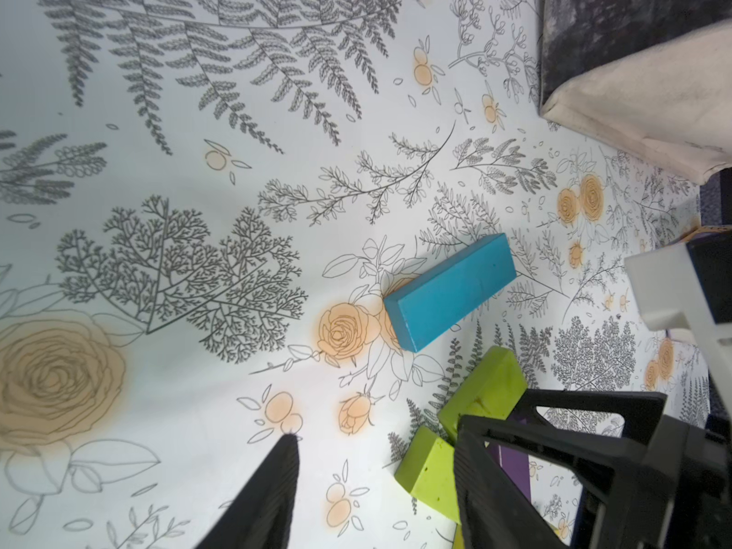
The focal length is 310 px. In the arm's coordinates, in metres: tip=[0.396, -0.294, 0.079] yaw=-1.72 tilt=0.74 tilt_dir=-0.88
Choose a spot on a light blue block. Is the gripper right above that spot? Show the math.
Light blue block: pixel (460, 282)
Where the gripper would land: (308, 395)
Gap right in the picture ≈ 0.081 m
Gap up in the picture ≈ 0.050 m
Picture right, in the arm's axes = (cos(yaw), sin(yaw)) = (cos(-1.72), sin(-1.72)) = (-0.149, -0.989)
Picture up, in the arm's axes = (-sin(yaw), cos(yaw)) = (0.989, -0.149)
Move = gap right × picture right + gap up × picture up = 0.081 × (-0.149, -0.989) + 0.050 × (0.989, -0.149) = (0.037, -0.088) m
Target = tip + move = (0.396, -0.294) + (0.037, -0.088) = (0.433, -0.382) m
Length of the move = √(0.037² + (-0.088)²) = 0.095 m
Lined up (within 0.02 m)? 0.095 ≥ 0.02, so no
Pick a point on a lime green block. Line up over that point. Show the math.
Lime green block: pixel (487, 395)
Where the gripper would land: (308, 395)
Gap right in the picture ≈ 0.104 m
Gap up in the picture ≈ -0.013 m
Picture right, in the arm's axes = (cos(yaw), sin(yaw)) = (cos(-1.72), sin(-1.72)) = (-0.149, -0.989)
Picture up, in the arm's axes = (-sin(yaw), cos(yaw)) = (0.989, -0.149)
Move = gap right × picture right + gap up × picture up = 0.104 × (-0.149, -0.989) + (-0.013) × (0.989, -0.149) = (-0.028, -0.101) m
Target = tip + move = (0.396, -0.294) + (-0.028, -0.101) = (0.368, -0.395) m
Length of the move = √((-0.028)² + (-0.101)²) = 0.105 m
Lined up before the move (within 0.02 m)? 0.105 ≥ 0.02, so no
